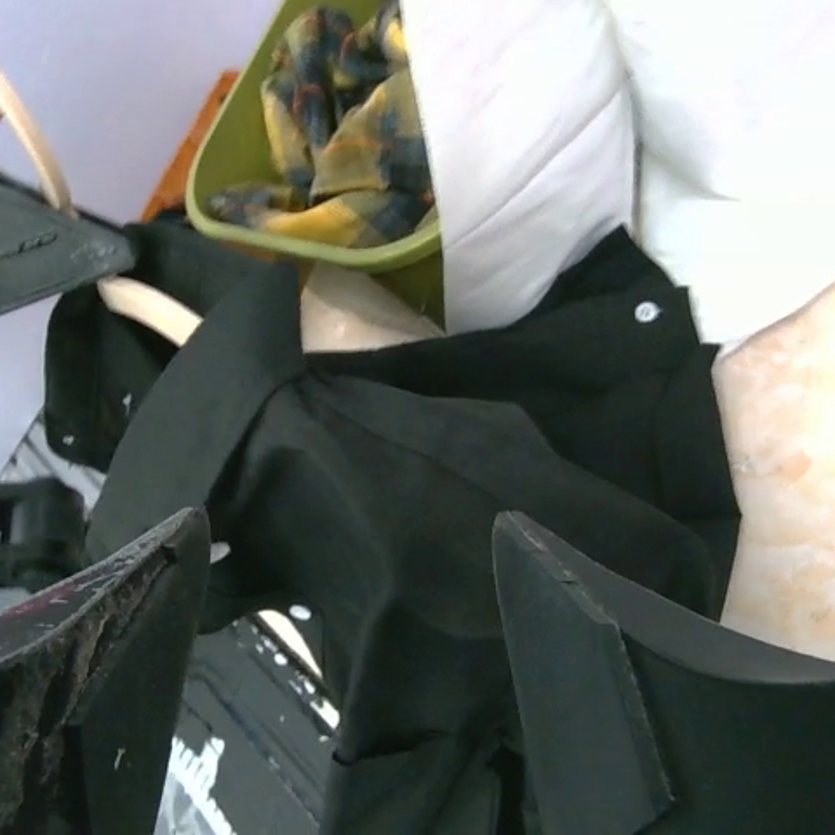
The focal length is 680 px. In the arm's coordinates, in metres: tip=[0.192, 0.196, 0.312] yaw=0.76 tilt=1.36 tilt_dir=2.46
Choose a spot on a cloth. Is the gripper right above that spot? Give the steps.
Cloth: pixel (329, 86)
Where the gripper would land: (468, 572)
Error right in the picture ~ -0.123 m
Error up in the picture ~ 0.389 m
Picture right, in the arm's axes = (cos(yaw), sin(yaw)) = (cos(0.76), sin(0.76)) = (0.725, 0.689)
Picture up, in the arm's axes = (-sin(yaw), cos(yaw)) = (-0.689, 0.725)
Move = error right * picture right + error up * picture up = -0.123 * (0.725, 0.689) + 0.389 * (-0.689, 0.725) = (-0.357, 0.197) m
New position = tip + move = (0.192, 0.196) + (-0.357, 0.197) = (-0.165, 0.393) m
Distance to move = sqrt((-0.357)**2 + 0.197**2) = 0.408 m
Lined up (within 0.02 m)? 0.408 >= 0.02, so no
